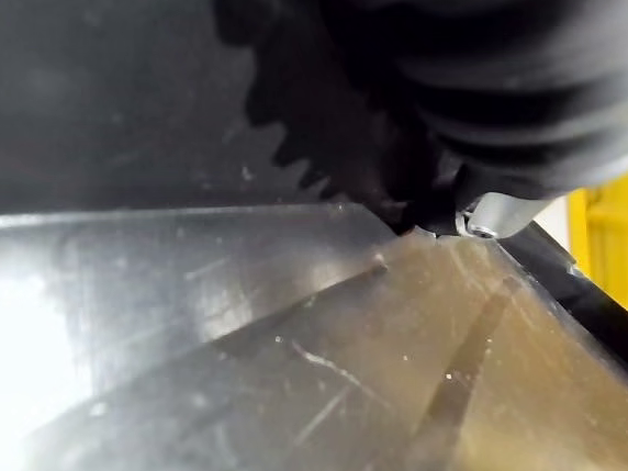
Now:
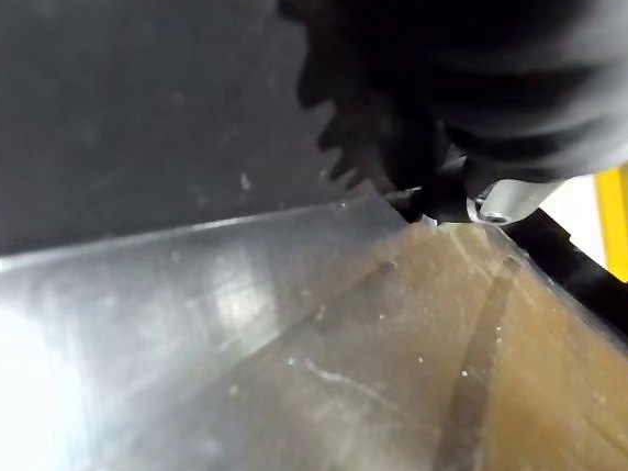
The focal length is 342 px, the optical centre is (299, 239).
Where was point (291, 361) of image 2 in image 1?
[278, 340]
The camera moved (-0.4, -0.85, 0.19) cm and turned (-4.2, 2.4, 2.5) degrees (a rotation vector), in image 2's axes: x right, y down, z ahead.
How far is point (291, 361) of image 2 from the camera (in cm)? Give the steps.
Match in image 1: (278, 340)
Lens distortion: small
With the camera's turn undone = (278, 340) rotated by (4.2, -2.4, -2.5) degrees = (268, 315)
Shift in y = 315 - 361 = -46 px
Pixels from centre = 315 - 239 = 76 px
Depth = (focal length * move down - pixels from centre * move ahead) / shift = (342 * (-0.85) - 76 * 0.19) / (-46) = (-290.7 - 14.44) / (-46) = -305.14 / (-46) = 6.6 cm
